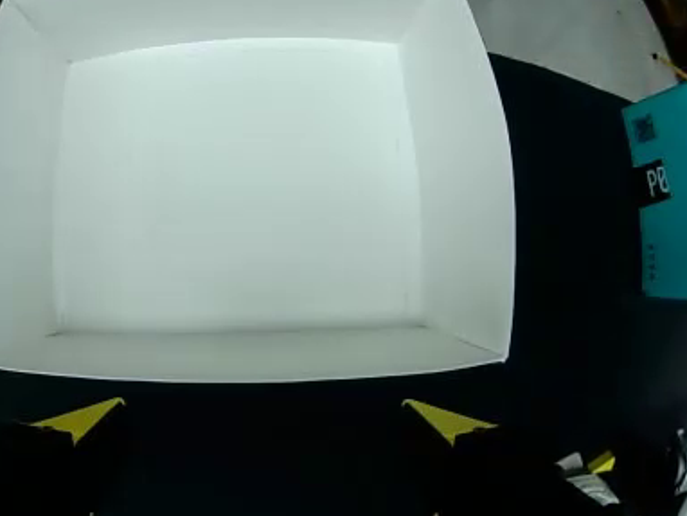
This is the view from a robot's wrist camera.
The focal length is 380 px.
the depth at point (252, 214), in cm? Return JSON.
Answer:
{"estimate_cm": 33.6}
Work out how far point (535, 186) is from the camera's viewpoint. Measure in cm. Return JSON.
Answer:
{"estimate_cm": 40.6}
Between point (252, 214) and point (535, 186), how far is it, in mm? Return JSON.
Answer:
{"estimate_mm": 323}
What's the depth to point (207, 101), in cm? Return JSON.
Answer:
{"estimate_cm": 32.8}
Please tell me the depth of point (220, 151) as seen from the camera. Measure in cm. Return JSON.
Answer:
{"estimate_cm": 33.0}
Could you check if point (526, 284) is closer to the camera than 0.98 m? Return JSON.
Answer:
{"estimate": true}
